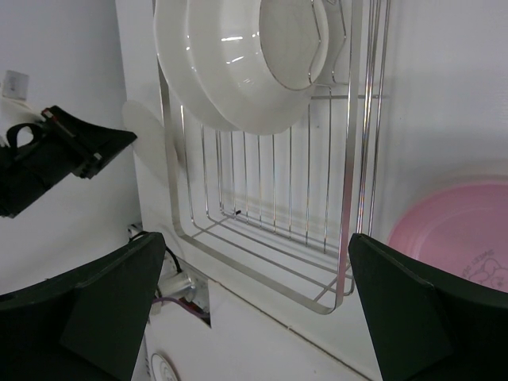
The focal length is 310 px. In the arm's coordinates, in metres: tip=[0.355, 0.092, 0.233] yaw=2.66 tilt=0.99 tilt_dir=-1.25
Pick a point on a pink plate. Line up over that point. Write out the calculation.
Pink plate: pixel (454, 232)
Where the gripper would land: (434, 176)
Gap right in the picture ≈ 0.025 m
Gap up in the picture ≈ -0.052 m
Picture right, in the arm's axes = (cos(yaw), sin(yaw)) = (cos(2.66), sin(2.66)) = (-0.886, 0.463)
Picture up, in the arm's axes = (-sin(yaw), cos(yaw)) = (-0.463, -0.886)
Move = gap right × picture right + gap up × picture up = 0.025 × (-0.886, 0.463) + (-0.052) × (-0.463, -0.886) = (0.002, 0.058) m
Target = tip + move = (0.355, 0.092) + (0.002, 0.058) = (0.357, 0.150) m
Distance to move = √(0.002² + 0.058²) = 0.058 m
Lined up to begin with (within 0.02 m)? 0.058 ≥ 0.02, so no
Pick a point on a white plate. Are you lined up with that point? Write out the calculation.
White plate: pixel (170, 16)
Where the gripper would land: (434, 176)
Gap right in the picture ≈ -0.178 m
Gap up in the picture ≈ 0.148 m
Picture right, in the arm's axes = (cos(yaw), sin(yaw)) = (cos(2.66), sin(2.66)) = (-0.886, 0.463)
Picture up, in the arm's axes = (-sin(yaw), cos(yaw)) = (-0.463, -0.886)
Move = gap right × picture right + gap up × picture up = -0.178 × (-0.886, 0.463) + 0.148 × (-0.463, -0.886) = (0.089, -0.214) m
Target = tip + move = (0.355, 0.092) + (0.089, -0.214) = (0.444, -0.122) m
Distance to move = √(0.089² + (-0.214)²) = 0.232 m
Lined up (within 0.02 m)? 0.232 ≥ 0.02, so no
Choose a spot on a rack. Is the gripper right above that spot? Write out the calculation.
Rack: pixel (267, 204)
Where the gripper would land: (434, 176)
Gap right in the picture ≈ -0.237 m
Gap up in the picture ≈ -0.075 m
Picture right, in the arm's axes = (cos(yaw), sin(yaw)) = (cos(2.66), sin(2.66)) = (-0.886, 0.463)
Picture up, in the arm's axes = (-sin(yaw), cos(yaw)) = (-0.463, -0.886)
Move = gap right × picture right + gap up × picture up = -0.237 × (-0.886, 0.463) + (-0.075) × (-0.463, -0.886) = (0.245, -0.043) m
Target = tip + move = (0.355, 0.092) + (0.245, -0.043) = (0.600, 0.049) m
Distance to move = √(0.245² + (-0.043)²) = 0.249 m
Lined up (within 0.02 m)? 0.249 ≥ 0.02, so no
